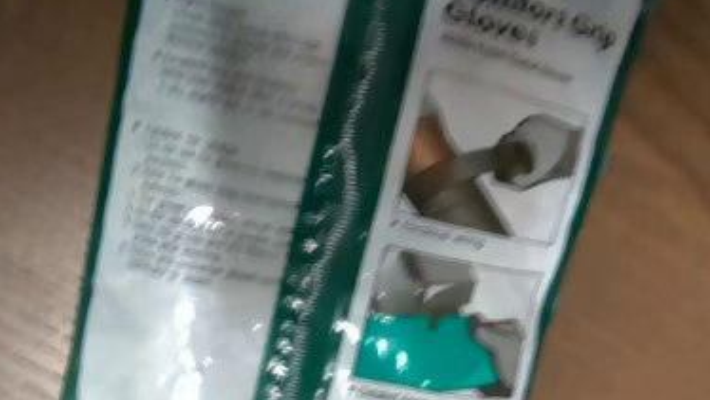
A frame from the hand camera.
Query: Tell me how far into the scene pixel <490, 342> sits, measured from the camera.
Result: about 172 mm
Query: What depth does the camera see pixel <676, 296> at?
Result: about 194 mm
Query: the depth at pixel <517, 376>?
Result: about 175 mm
Query: how far between pixel <676, 296> and pixel <424, 205>
Result: about 96 mm
